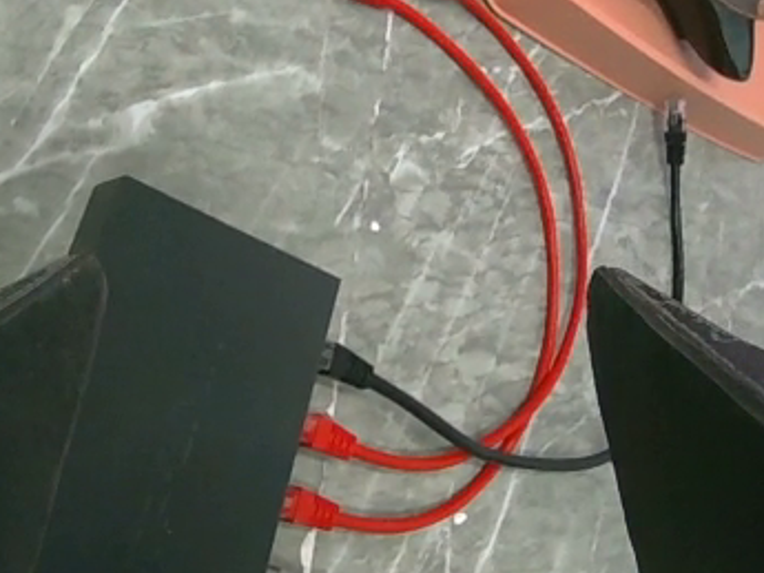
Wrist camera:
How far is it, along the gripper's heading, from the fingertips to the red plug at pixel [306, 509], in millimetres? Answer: 30
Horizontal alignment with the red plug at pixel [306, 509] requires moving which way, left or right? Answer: left
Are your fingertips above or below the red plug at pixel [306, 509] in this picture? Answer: above
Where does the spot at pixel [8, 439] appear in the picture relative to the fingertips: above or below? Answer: below
